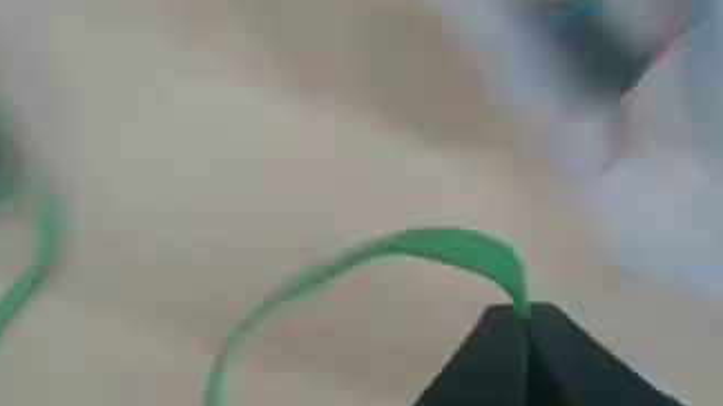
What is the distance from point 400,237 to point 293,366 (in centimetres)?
5.8

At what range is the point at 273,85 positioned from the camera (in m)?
0.26

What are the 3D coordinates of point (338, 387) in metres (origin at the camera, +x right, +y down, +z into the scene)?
(-0.008, 0.064, 0.254)

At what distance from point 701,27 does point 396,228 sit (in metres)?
0.14

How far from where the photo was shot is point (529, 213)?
0.26m

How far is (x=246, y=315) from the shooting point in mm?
253

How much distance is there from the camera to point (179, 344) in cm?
25.1

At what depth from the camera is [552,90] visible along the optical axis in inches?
10.49

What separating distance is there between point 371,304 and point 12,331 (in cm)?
11.7

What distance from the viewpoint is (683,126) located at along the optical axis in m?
0.27

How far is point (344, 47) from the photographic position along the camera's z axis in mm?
263

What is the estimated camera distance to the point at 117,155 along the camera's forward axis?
254 mm

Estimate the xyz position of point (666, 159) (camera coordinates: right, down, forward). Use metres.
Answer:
(0.116, -0.017, 0.268)

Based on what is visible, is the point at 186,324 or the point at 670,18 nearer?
the point at 186,324

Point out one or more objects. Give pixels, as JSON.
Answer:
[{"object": "thin green rubber band", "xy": [313, 320]}]
